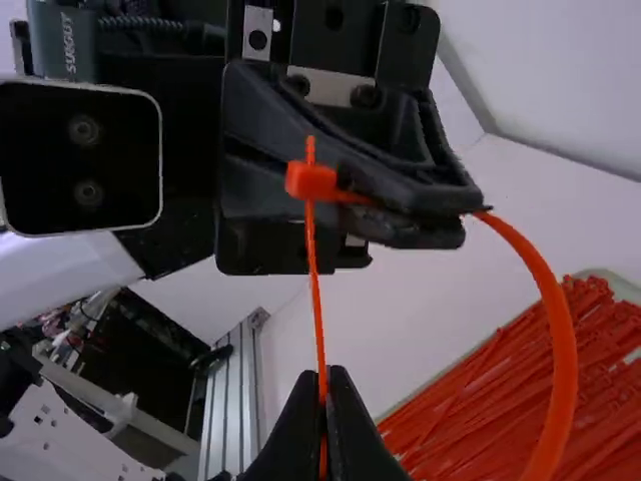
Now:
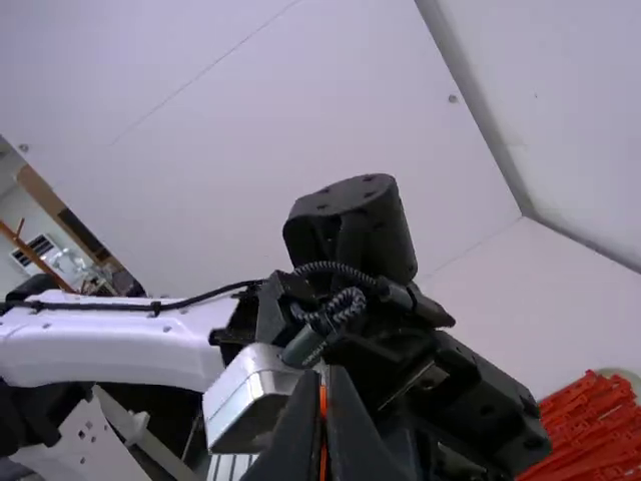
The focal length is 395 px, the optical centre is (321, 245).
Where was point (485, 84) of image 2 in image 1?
out of view
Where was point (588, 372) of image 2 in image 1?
[566, 277]
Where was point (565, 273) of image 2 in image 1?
[533, 183]
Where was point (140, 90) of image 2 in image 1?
hidden
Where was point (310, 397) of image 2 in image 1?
on the gripper
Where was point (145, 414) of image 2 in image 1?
[133, 395]
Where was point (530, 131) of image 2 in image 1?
[483, 36]
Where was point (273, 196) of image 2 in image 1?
hidden
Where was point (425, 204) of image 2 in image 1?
hidden
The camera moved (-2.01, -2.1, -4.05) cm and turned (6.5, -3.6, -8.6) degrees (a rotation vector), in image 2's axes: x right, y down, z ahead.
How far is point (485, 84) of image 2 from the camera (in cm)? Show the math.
In image 1: out of view, so can't triangulate
Depth by eye ≈ 72.2 cm
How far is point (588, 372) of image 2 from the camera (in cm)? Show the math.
In image 1: (566, 277)
Lens distortion: small
With the camera's turn undone = (566, 277) rotated by (-6.5, 3.6, 8.6) degrees = (596, 366)
Disparity in x = 596 − 588 = 8 px, too small to triangulate
Depth by eye ≈ 48.2 cm
